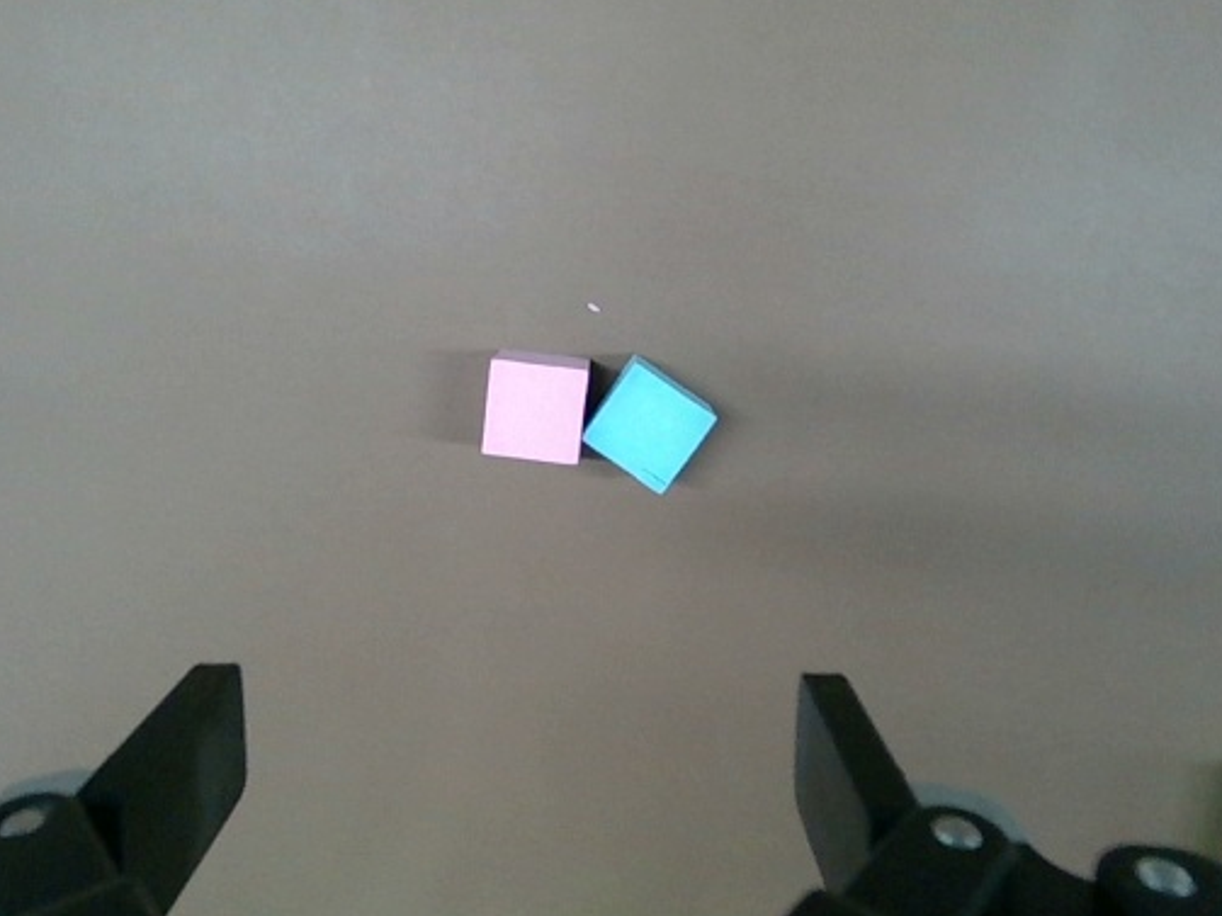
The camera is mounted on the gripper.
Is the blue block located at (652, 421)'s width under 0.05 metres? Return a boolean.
False
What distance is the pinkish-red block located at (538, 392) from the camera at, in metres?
Around 0.575 metres
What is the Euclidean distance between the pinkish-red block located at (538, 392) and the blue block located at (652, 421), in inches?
Around 2.8 inches
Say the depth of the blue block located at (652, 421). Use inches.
Around 22.8 inches
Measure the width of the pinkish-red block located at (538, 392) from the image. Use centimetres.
Around 6.1 centimetres
